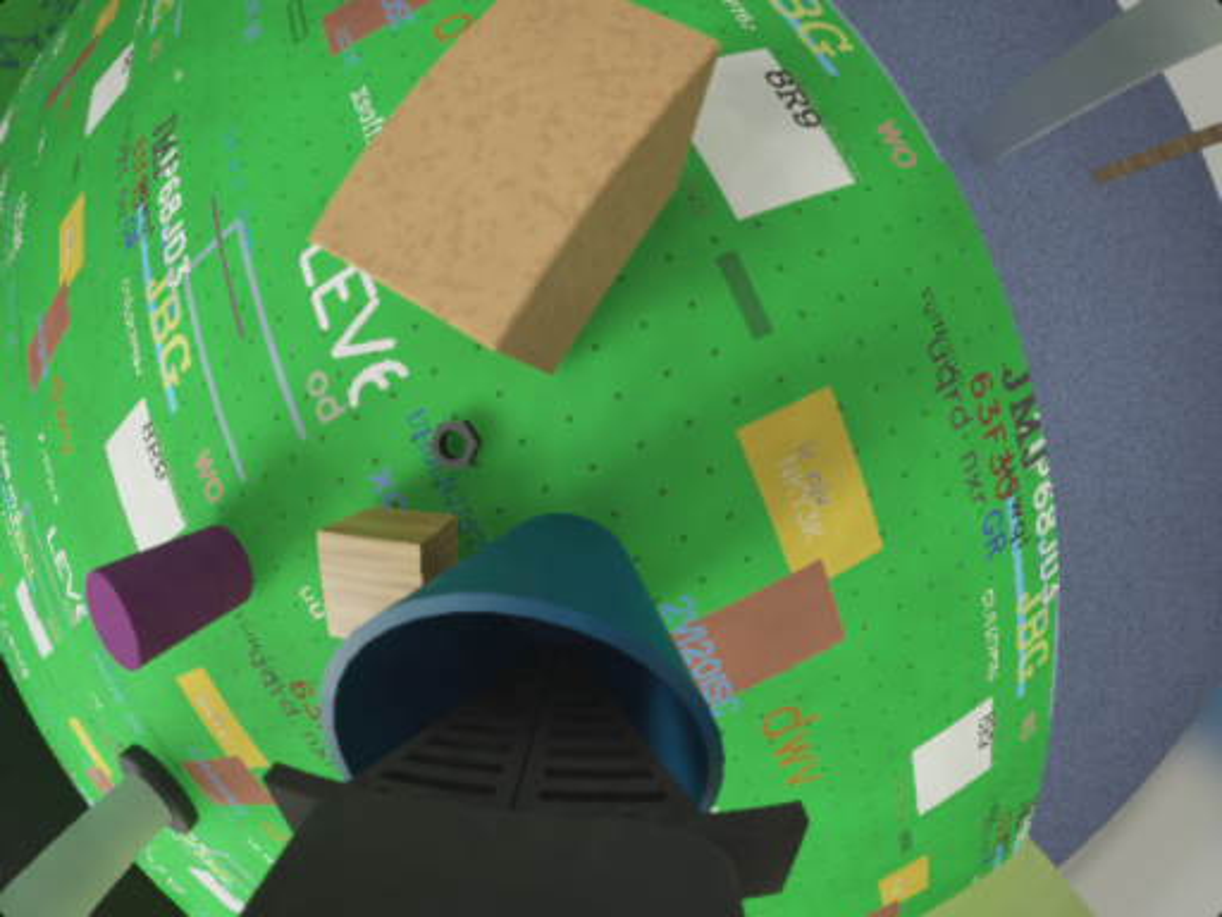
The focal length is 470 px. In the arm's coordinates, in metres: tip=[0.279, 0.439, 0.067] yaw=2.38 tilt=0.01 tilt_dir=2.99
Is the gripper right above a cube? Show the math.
Cube: at (380, 559)
Where the gripper would land: (572, 595)
Gap right in the picture ≈ -0.057 m
Gap up in the picture ≈ 0.025 m
Picture right, in the arm's axes = (cos(yaw), sin(yaw)) = (cos(2.38), sin(2.38)) = (-0.724, 0.690)
Picture up, in the arm's axes = (-sin(yaw), cos(yaw)) = (-0.690, -0.724)
Move = gap right · picture right + gap up · picture up = -0.057 · (-0.724, 0.690) + 0.025 · (-0.690, -0.724) = (0.024, -0.057) m
Goal = tip + move = (0.279, 0.439) + (0.024, -0.057) = (0.303, 0.382) m
Length of the move = √(0.024² + (-0.057)²) = 0.062 m
Lined up (within 0.02 m)? 0.062 ≥ 0.02, so no
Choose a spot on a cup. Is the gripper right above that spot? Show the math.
Cup: at (492, 643)
Where the gripper would land: (572, 595)
Gap right in the picture ≈ -0.026 m
Gap up in the picture ≈ -0.011 m
Picture right, in the arm's axes = (cos(yaw), sin(yaw)) = (cos(2.38), sin(2.38)) = (-0.724, 0.690)
Picture up, in the arm's axes = (-sin(yaw), cos(yaw)) = (-0.690, -0.724)
Move = gap right · picture right + gap up · picture up = -0.026 · (-0.724, 0.690) + (-0.011) · (-0.690, -0.724) = (0.026, -0.010) m
Goal = tip + move = (0.279, 0.439) + (0.026, -0.010) = (0.305, 0.429) m
Length of the move = √(0.026² + (-0.010)²) = 0.028 m
Lined up (within 0.02 m)? 0.028 ≥ 0.02, so no
